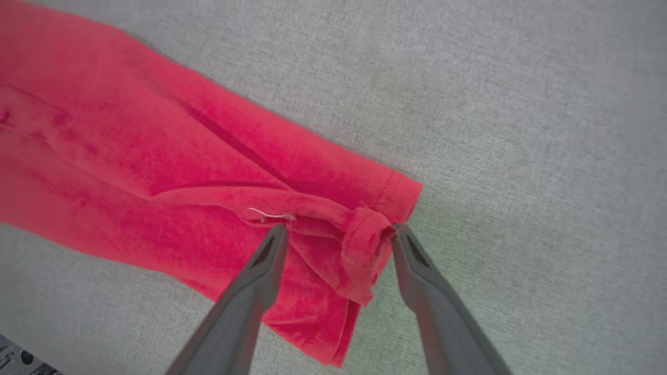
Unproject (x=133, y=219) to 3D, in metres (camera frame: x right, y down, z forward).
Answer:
(-0.117, 0.019, 0.148)

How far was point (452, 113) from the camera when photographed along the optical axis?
15.5 centimetres

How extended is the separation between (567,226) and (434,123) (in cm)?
9.8

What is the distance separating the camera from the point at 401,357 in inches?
5.85

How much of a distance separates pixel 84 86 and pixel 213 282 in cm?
14.3

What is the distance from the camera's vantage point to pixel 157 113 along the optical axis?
0.481 feet

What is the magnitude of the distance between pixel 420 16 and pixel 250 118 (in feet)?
0.416

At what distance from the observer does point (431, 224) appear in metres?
0.150

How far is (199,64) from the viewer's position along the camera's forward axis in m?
0.162

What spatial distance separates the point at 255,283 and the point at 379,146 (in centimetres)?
10.7

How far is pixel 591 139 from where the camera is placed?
0.153 meters

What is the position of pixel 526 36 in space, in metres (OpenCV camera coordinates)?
(0.126, -0.098, 0.163)

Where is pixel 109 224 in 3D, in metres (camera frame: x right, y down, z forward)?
(-0.132, 0.022, 0.148)

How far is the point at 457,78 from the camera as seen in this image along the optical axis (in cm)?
15.8

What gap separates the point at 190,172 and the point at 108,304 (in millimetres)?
113

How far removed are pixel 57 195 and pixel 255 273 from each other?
0.539 ft

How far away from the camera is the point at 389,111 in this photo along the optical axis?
6.14 inches

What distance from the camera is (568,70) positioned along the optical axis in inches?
6.27
